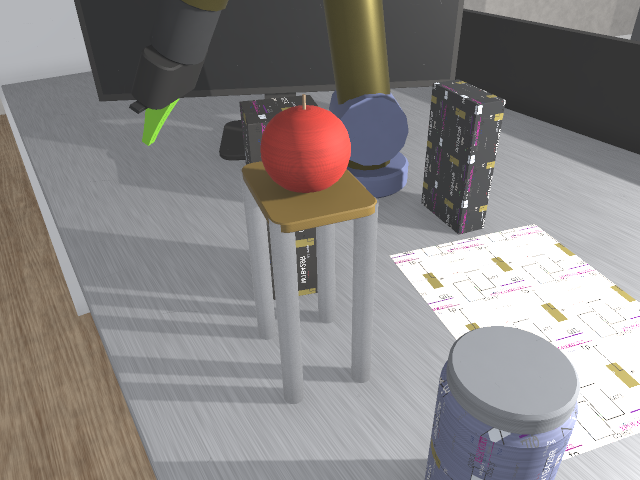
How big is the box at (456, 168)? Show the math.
Real size ≈ 17.6 cm
Endpoints: (447, 224), (470, 85)
Apparent size = √((470 − 447)² + (224 − 85)²) = 141 px
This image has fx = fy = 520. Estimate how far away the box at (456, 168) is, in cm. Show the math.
Depth = focal length × real size ÷ apparent size = 520 × 17.6 ÷ 141 = 64.9 cm
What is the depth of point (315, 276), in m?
0.567
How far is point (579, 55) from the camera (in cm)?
90.5
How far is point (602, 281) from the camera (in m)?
0.587
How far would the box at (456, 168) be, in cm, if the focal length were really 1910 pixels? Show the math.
Depth = focal length × real size ÷ apparent size = 1910 × 17.6 ÷ 141 = 238.4 cm
